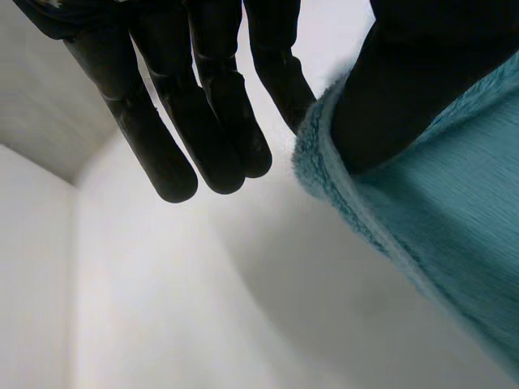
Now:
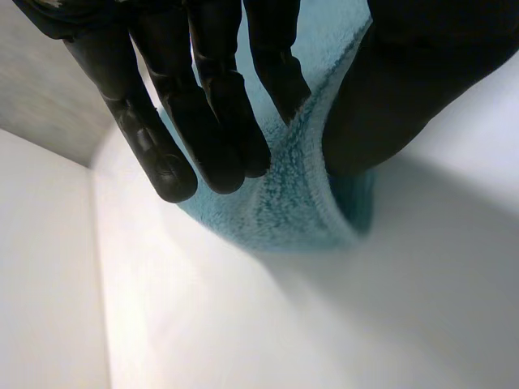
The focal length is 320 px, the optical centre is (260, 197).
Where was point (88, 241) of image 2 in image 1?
[64, 279]
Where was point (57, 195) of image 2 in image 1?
[34, 219]
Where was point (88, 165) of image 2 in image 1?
[73, 182]
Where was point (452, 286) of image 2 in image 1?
out of view
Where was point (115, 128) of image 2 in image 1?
[109, 146]
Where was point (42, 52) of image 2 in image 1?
[43, 57]
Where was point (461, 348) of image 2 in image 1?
out of view
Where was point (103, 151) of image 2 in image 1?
[92, 169]
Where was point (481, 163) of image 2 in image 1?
out of view
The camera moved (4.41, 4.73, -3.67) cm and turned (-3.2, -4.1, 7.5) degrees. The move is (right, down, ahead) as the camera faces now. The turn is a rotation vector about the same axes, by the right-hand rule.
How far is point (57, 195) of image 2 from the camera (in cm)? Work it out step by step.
In image 1: (34, 219)
Lens distortion: small
Corrected for the turn = (34, 219) rotated by (3.2, 4.1, -7.5) degrees = (71, 227)
Disparity in y = 227 − 195 = 32 px
Pixels from centre = 227 − 197 = 30 px
Depth = (focal length × move down − pixels from centre × move ahead) ÷ disparity = (320 × 4.73 − 30 × (-3.67)) ÷ 32 = (1513.6 − (-110.1)) ÷ 32 = 1623.7 ÷ 32 = 50.7 cm
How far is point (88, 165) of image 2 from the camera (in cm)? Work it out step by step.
In image 1: (73, 182)
Lens distortion: small
Corrected for the turn = (73, 182) rotated by (3.2, 4.1, -7.5) degrees = (101, 187)
Disparity in y = 187 − 165 = 22 px
Pixels from centre = 187 − 197 = -10 px
Depth = (focal length × move down − pixels from centre × move ahead) ÷ disparity = (320 × 4.73 − (-10) × (-3.67)) ÷ 22 = (1513.6 − 36.7) ÷ 22 = 1476.9 ÷ 22 = 67.1 cm
